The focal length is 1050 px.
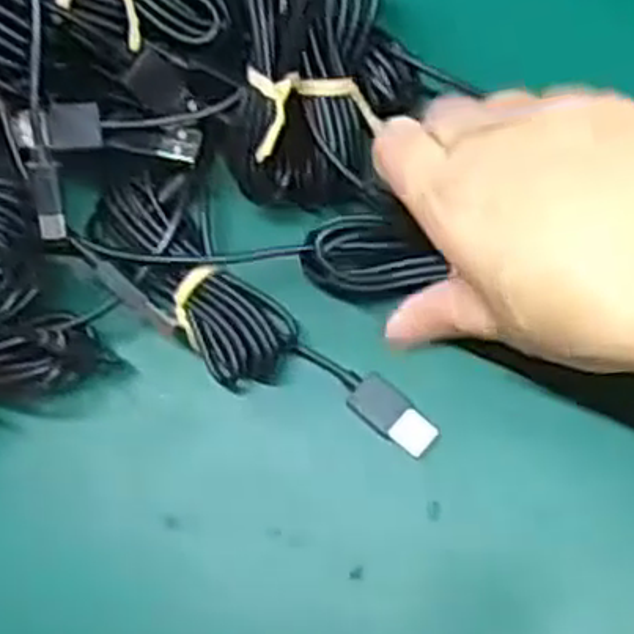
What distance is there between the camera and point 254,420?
36.2cm

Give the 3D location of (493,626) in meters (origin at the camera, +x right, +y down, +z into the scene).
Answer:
(0.058, 0.102, 0.332)

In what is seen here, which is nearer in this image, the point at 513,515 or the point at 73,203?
the point at 513,515

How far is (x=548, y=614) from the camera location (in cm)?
33.2

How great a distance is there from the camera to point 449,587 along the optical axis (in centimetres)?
33.6

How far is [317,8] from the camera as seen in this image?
350 millimetres

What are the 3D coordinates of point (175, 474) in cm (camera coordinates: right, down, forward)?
(-5.0, 5.6, 36.5)

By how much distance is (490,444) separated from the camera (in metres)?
0.344

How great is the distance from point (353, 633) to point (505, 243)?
0.137 metres

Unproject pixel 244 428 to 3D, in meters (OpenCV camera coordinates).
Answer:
(-0.025, 0.039, 0.362)

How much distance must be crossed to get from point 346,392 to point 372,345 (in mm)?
18

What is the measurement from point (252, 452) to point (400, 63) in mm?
145

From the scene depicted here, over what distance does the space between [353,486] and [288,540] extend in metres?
0.029

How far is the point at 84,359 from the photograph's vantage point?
36.5cm

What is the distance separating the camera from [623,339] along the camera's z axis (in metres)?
0.267

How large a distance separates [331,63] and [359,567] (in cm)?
16.5

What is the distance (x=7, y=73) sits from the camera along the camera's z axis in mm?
338

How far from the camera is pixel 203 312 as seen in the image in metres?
0.364

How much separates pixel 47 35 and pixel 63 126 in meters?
0.033

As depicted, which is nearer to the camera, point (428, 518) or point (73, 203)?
point (428, 518)
